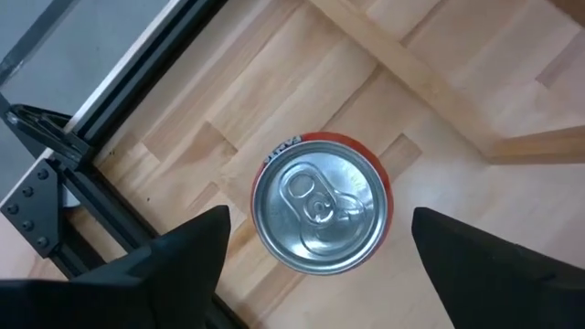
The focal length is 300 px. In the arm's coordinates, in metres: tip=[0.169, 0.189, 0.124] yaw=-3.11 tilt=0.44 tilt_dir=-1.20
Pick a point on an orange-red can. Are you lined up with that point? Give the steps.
Orange-red can: at (319, 206)
Spot straight below the gripper: (323, 216)
Error right in the picture ≈ -0.002 m
Error up in the picture ≈ 0.004 m
Picture right, in the arm's axes = (cos(yaw), sin(yaw)) = (cos(-3.11), sin(-3.11)) = (-1.000, -0.032)
Picture up, in the arm's axes = (-sin(yaw), cos(yaw)) = (0.032, -1.000)
Move = error right × picture right + error up × picture up = -0.002 × (-1.000, -0.032) + 0.004 × (0.032, -1.000) = (0.002, -0.004) m
Target = tip + move = (0.169, 0.189) + (0.002, -0.004) = (0.171, 0.185) m
Distance to move = √(0.002² + (-0.004)²) = 0.004 m
Lined up (within 0.02 m)? 0.004 < 0.02, so yes
